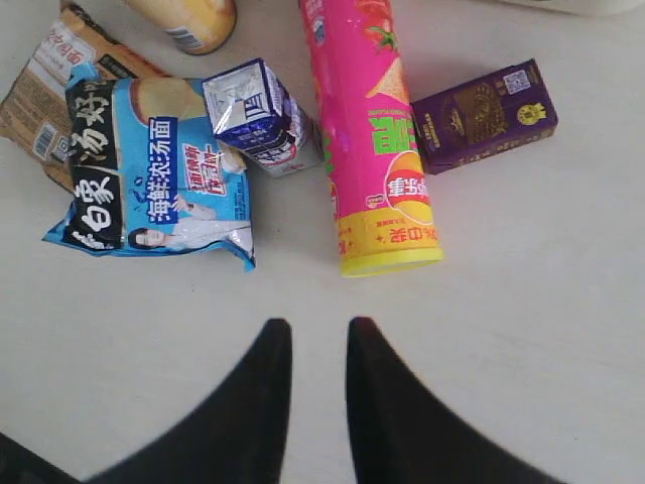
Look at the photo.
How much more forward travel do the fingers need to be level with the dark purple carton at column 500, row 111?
About 0.237 metres.

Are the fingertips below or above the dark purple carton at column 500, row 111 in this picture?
Below.

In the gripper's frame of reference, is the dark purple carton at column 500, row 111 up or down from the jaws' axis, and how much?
Up by 0.023 metres.

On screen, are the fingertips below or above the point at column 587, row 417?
Above.

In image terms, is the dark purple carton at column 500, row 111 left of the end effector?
no

